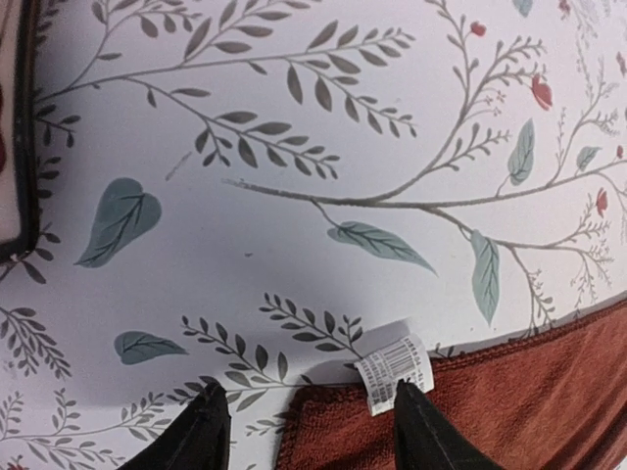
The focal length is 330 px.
### Give me the direct distance from the spot at pixel (x=45, y=352) to the spot at pixel (x=527, y=33). Report lengths in m. Reply in plain English.
The distance is about 0.233 m.

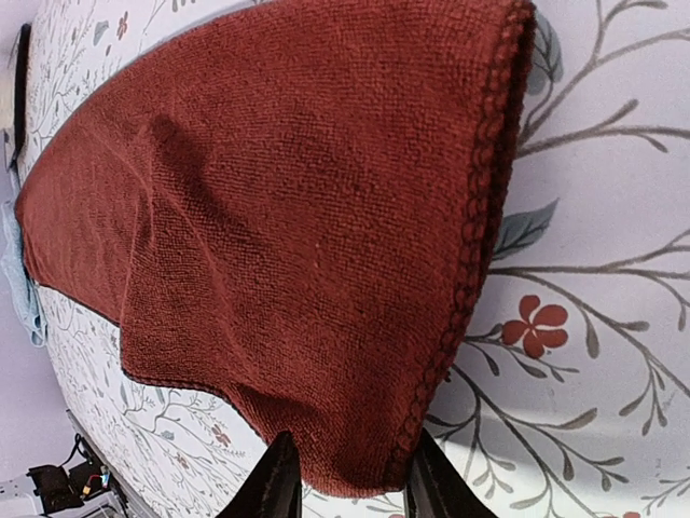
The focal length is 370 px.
### Give me the direct distance from the spot at pixel (x=323, y=217) to the spot at pixel (x=215, y=493). Report lengths in m. Reply in plain English.
The distance is about 0.215 m.

